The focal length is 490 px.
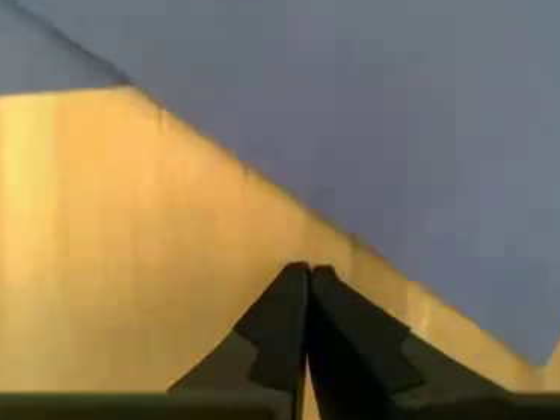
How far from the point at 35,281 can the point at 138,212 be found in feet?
0.082

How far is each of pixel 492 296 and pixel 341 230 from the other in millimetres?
37

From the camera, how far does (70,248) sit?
3.89 inches

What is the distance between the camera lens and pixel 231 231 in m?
0.103

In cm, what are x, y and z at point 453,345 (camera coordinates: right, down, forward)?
(3.8, 3.0, 10.7)

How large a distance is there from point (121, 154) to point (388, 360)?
0.067 metres

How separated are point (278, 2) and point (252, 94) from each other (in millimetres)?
21

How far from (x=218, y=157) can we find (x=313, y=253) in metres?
0.029

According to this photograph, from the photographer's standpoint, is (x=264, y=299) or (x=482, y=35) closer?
(x=264, y=299)

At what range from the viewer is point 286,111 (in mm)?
105

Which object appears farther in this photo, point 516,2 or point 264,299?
point 516,2

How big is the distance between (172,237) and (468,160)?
6.7 centimetres

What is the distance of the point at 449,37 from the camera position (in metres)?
0.110

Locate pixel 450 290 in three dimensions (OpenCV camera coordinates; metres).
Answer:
(0.037, 0.018, 0.108)

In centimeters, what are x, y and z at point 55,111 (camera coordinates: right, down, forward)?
(-4.6, -2.0, 9.9)

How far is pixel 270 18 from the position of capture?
105 millimetres

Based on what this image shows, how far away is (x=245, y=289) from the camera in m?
0.103

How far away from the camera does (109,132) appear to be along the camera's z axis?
0.101 m

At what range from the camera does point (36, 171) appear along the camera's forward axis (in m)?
0.098

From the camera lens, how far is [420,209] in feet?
0.354
